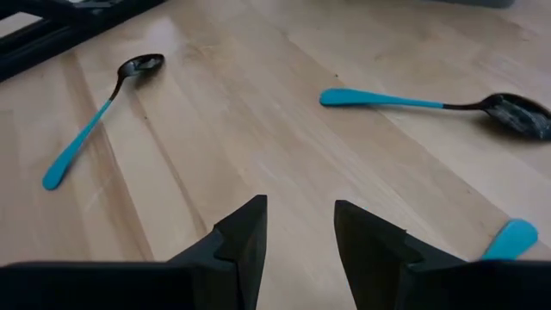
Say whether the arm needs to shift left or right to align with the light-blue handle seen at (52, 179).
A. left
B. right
A
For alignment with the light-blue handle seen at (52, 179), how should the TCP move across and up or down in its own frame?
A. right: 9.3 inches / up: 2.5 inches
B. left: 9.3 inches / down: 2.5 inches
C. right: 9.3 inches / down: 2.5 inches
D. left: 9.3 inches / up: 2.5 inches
B
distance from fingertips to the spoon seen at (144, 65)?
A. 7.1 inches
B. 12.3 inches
B
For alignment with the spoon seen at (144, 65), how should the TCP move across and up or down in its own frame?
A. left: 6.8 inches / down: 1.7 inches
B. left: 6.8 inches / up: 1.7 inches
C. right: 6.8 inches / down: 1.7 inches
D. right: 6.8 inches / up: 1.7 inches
B
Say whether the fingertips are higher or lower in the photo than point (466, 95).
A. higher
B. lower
B
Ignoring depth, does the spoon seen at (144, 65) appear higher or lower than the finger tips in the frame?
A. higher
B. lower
A
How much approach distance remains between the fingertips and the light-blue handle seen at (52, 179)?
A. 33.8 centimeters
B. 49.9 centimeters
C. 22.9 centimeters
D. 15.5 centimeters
D
